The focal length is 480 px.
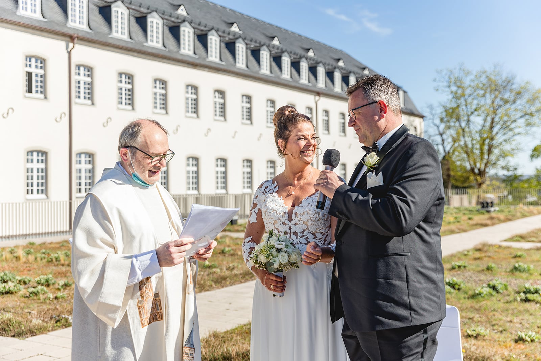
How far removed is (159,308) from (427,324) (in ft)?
5.37

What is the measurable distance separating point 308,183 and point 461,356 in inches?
65.3

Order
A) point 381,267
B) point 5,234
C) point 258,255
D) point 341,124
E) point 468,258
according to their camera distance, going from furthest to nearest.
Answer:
point 341,124, point 5,234, point 468,258, point 258,255, point 381,267

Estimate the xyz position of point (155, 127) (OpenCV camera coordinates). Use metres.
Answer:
(-0.76, -0.35, 3.19)

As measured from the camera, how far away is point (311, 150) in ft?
12.5

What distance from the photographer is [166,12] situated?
91.0 feet

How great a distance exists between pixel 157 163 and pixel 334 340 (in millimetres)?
1797

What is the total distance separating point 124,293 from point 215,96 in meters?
26.6

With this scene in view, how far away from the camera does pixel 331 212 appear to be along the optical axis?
2.78 m

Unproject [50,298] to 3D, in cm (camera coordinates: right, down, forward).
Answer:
(-378, 203, 825)

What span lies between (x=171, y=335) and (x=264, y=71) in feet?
100

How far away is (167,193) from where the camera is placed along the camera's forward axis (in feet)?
11.6

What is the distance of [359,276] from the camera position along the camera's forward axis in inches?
108

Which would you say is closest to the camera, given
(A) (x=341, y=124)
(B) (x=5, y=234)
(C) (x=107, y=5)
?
(B) (x=5, y=234)

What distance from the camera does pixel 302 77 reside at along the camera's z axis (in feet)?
119

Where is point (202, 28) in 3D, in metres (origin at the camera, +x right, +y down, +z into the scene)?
(-4.19, -9.40, 29.72)

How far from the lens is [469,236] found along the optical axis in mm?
18109

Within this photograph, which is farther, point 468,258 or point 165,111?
point 165,111

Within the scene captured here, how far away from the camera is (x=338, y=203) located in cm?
272

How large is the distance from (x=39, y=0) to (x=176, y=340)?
21.6 metres

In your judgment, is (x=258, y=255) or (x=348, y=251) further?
(x=258, y=255)

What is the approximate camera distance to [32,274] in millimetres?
10469

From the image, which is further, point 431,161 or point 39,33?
point 39,33
